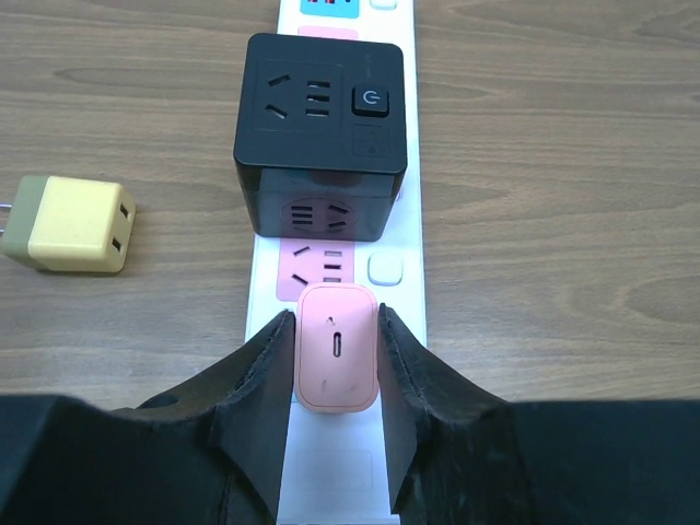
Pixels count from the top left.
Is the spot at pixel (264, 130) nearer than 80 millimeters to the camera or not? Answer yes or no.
No.
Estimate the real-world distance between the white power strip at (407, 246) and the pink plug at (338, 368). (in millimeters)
The white power strip at (407, 246) and the pink plug at (338, 368) are 69 millimeters apart.
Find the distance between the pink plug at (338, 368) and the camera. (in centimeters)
The pink plug at (338, 368) is at a depth of 14 centimeters.
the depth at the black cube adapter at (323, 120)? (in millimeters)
Along the camera's viewing axis, the black cube adapter at (323, 120) is 134 millimeters out.
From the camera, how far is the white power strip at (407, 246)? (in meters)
The range from the camera to the white power strip at (407, 246) is 0.19 meters.
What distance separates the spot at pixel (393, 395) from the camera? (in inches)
The camera is separated from the spot at pixel (393, 395) by 4 inches.
